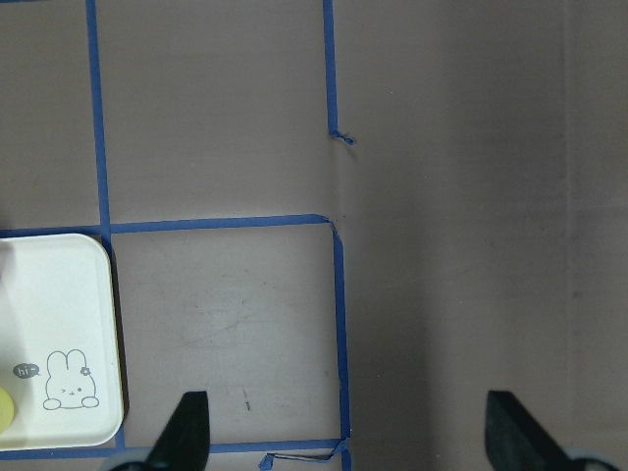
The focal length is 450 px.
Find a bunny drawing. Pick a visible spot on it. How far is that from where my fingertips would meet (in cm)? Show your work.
Where the fingertips would meet: pixel (351, 400), depth: about 16.0 cm
Bunny drawing: pixel (71, 387), depth: about 47.9 cm
Ahead = object depth - fingertip depth = 47.9 - 16.0 = 31.9 cm
Right of the fingertips: about -27.1 cm
Down from the fingertips: about 10.1 cm
Distance = sqrt(ahead^2 + right^2 + down^2) = sqrt(31.9^2 + (-27.1)^2 + 10.1^2) = 43.1 cm
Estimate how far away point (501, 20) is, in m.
0.46
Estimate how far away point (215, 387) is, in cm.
48.0
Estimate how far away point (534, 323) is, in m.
0.47
